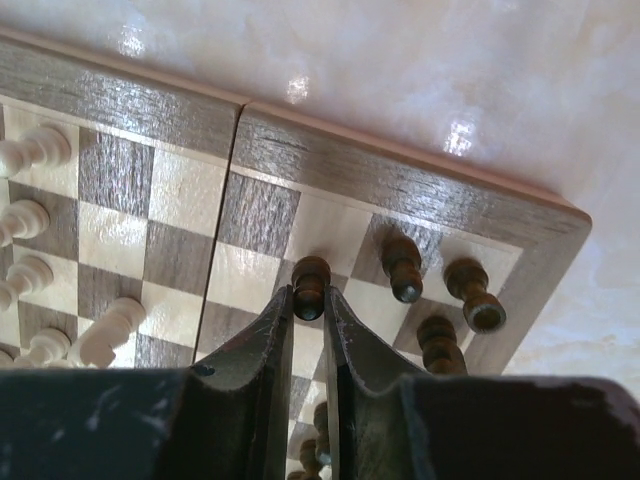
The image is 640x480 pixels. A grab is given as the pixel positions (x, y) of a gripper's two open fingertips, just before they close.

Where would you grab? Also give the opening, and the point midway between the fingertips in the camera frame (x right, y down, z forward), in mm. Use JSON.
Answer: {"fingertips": [[92, 295], [152, 337]], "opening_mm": 31, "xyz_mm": [-87, 33, 173]}

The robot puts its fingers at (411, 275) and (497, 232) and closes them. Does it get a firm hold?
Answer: No

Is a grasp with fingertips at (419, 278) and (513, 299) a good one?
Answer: Yes

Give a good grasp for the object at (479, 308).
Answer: [[427, 302], [512, 263]]

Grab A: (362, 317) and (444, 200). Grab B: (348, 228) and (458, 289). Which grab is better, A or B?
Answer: A

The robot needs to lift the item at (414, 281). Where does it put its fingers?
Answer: [[378, 311], [428, 211]]

